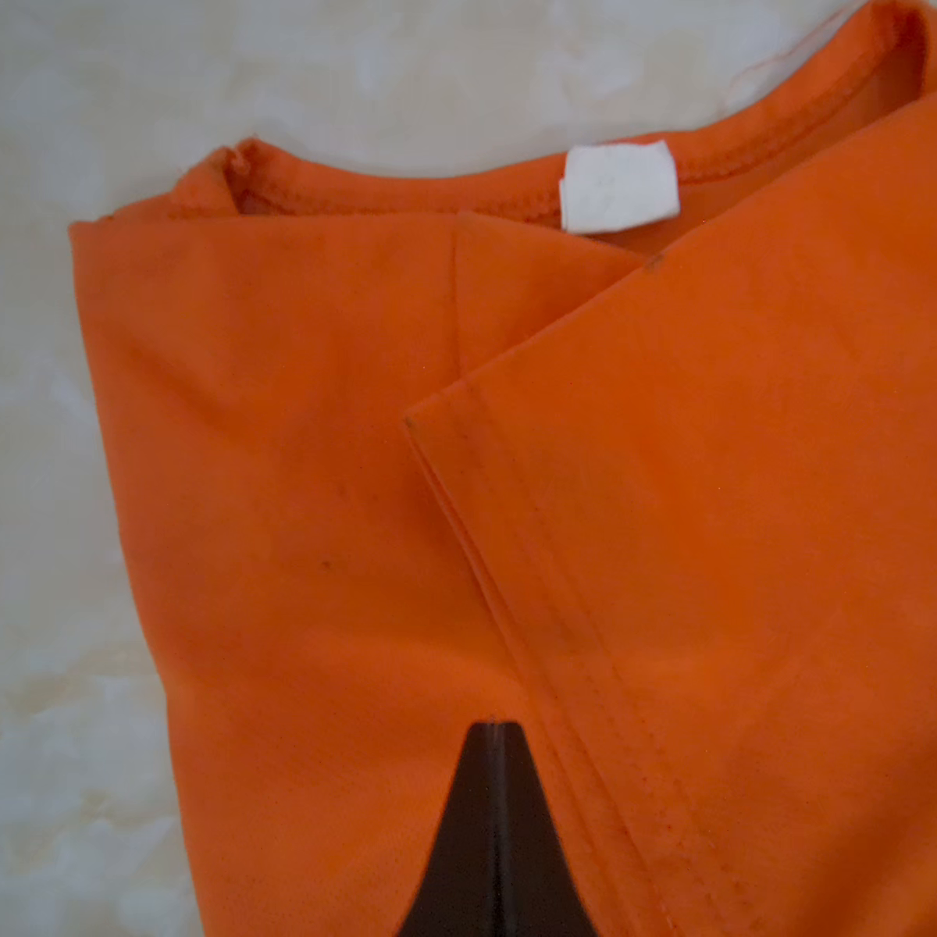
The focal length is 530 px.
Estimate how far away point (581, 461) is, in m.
0.12
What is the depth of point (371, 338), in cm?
12.6
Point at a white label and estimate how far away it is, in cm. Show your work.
Location: (621, 193)
Edge pixels: (559, 191), (677, 183)
Size in pixels = √((677 - 559)² + (191 - 183)²) = 118 px
Actual size ≈ 2.8 cm
Distance from the camera = focal length · actual size / size in pixels = 530 · 2.8 / 118 = 12.6 cm
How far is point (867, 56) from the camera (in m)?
0.13
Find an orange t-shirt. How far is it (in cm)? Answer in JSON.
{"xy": [778, 493], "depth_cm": 12.8}
